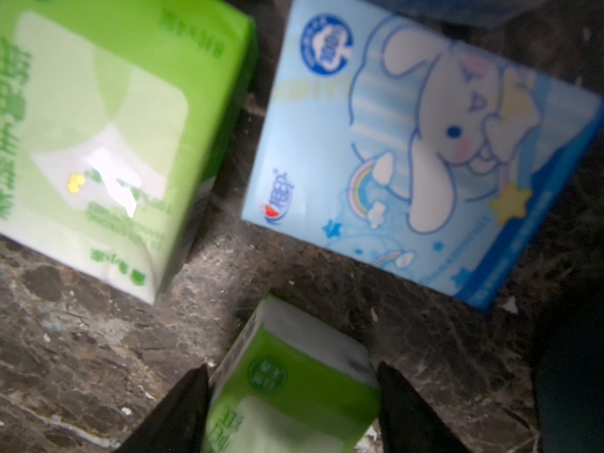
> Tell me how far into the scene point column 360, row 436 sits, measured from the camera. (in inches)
It's 3.0in away.
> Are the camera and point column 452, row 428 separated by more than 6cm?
yes
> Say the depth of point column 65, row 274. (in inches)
Approximately 3.9in.
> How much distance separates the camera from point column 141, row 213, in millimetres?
It's 62mm away.
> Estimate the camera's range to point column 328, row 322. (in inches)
Depth: 4.0in.
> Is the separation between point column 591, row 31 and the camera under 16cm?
yes
